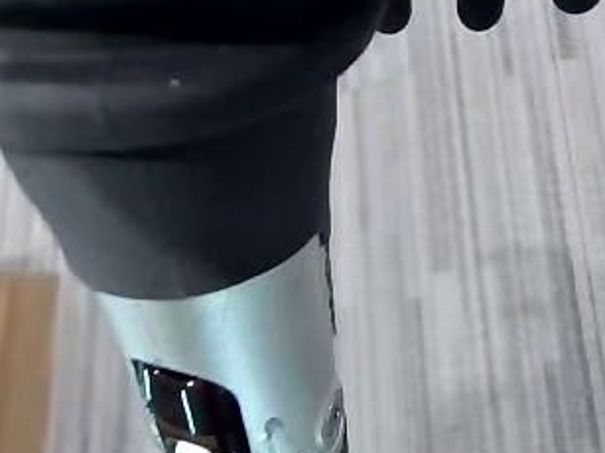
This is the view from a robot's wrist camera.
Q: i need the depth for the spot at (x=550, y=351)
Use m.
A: 0.584 m.
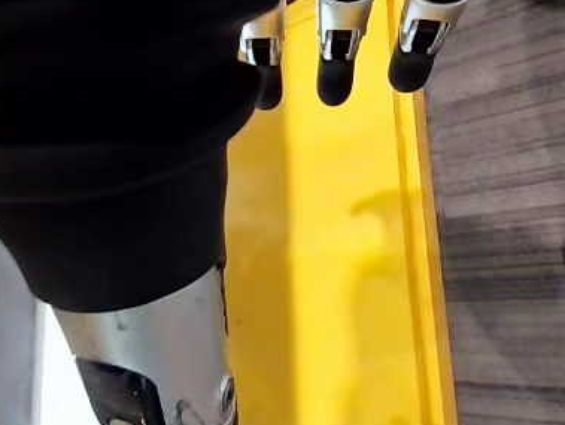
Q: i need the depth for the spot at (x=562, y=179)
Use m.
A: 0.558 m.
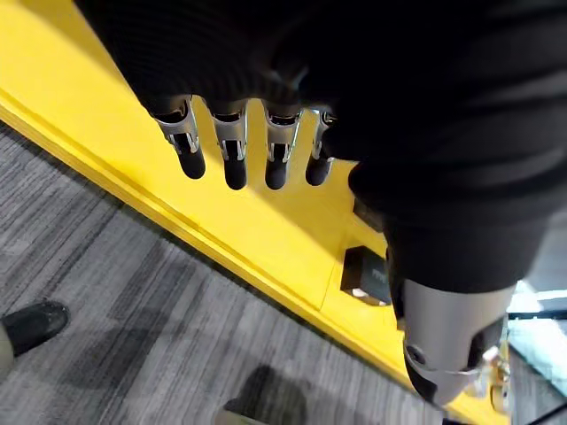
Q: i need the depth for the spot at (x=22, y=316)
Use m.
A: 0.457 m.
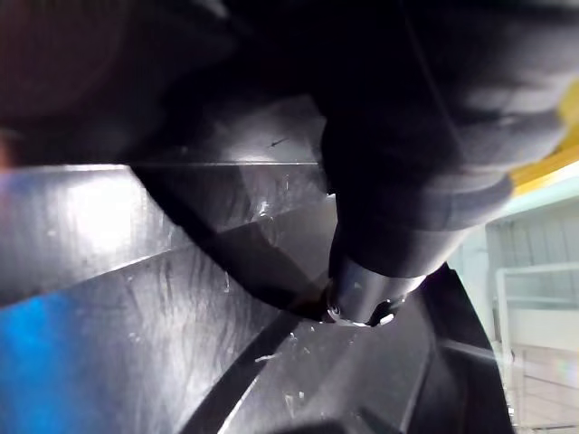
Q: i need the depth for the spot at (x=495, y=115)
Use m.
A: 0.078 m.
